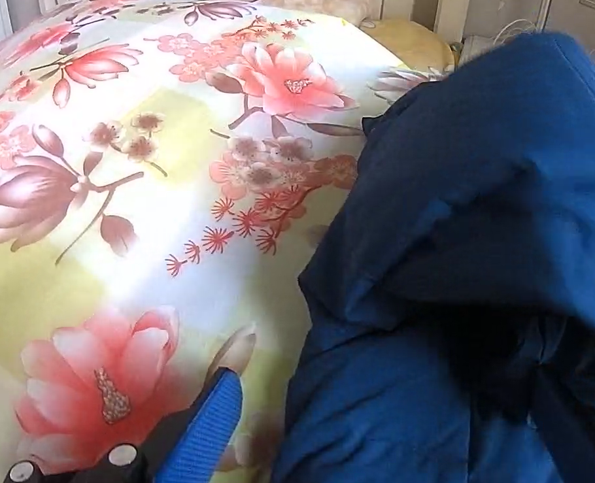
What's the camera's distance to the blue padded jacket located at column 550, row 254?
7.7cm
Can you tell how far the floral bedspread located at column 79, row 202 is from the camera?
16.7cm
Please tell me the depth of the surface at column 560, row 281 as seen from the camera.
7.4cm
